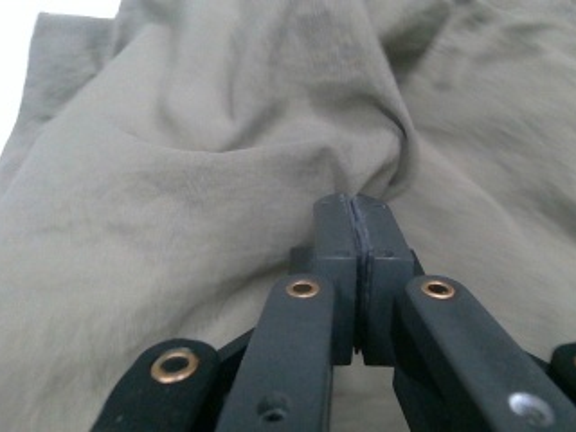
Seen from the camera, the surface at <310, 290> lies at a depth of 75 millimeters.
The scene depth at the surface at <418, 72> is 198 millimeters.
In the real scene, the surface at <540, 99> and the surface at <418, 72> are separated by 60 millimeters, point to point.
From the lens, the surface at <549, 139> is about 160 millimeters away.
The scene depth at the surface at <485, 258> is 159 millimeters.
Measured from the camera, the surface at <465, 146> is 175 millimeters away.
